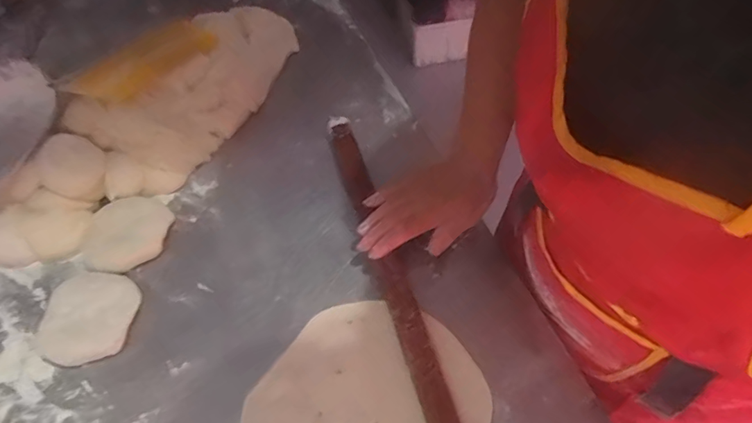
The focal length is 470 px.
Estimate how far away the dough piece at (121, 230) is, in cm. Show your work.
Edges: (85, 235), (167, 234)
Real span ≈ 9.8 cm
Span in the image = √((167 - 85)² + (235 - 234)²) = 82 px
Depth = focal length · real span / span in the image = 470 · 9.8 / 82 = 56.2 cm
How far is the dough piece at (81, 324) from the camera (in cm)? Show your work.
Edges: (36, 351), (140, 290)
Real span ≈ 12.8 cm
Span in the image = √((140 - 36)² + (351 - 290)²) = 121 px
Depth = focal length · real span / span in the image = 470 · 12.8 / 121 = 49.7 cm
